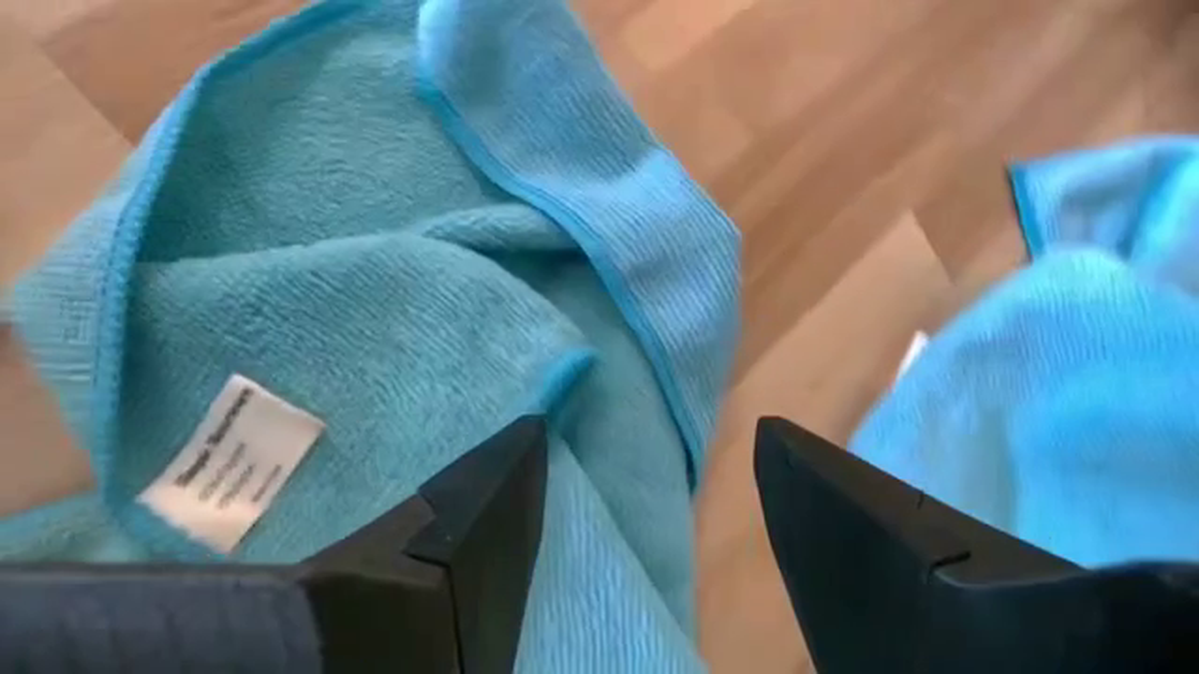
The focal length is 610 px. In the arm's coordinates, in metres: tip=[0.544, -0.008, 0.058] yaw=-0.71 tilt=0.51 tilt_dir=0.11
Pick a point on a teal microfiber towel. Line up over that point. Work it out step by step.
Teal microfiber towel: pixel (401, 231)
Where the gripper would land: (586, 424)
Offset right in the image ≈ -0.043 m
Offset up in the image ≈ 0.045 m
Image right, in the arm's axes = (cos(yaw), sin(yaw)) = (cos(-0.71), sin(-0.71)) = (0.758, -0.652)
Image up, in the arm's axes = (-sin(yaw), cos(yaw)) = (0.652, 0.758)
Move = offset right · image right + offset up · image up = -0.043 · (0.758, -0.652) + 0.045 · (0.652, 0.758) = (-0.003, 0.062) m
Goal = tip + move = (0.544, -0.008) + (-0.003, 0.062) = (0.541, 0.054) m
Distance to move = √((-0.003)² + 0.062²) = 0.062 m
Lined up before the move (within 0.02 m)? 0.062 ≥ 0.02, so no
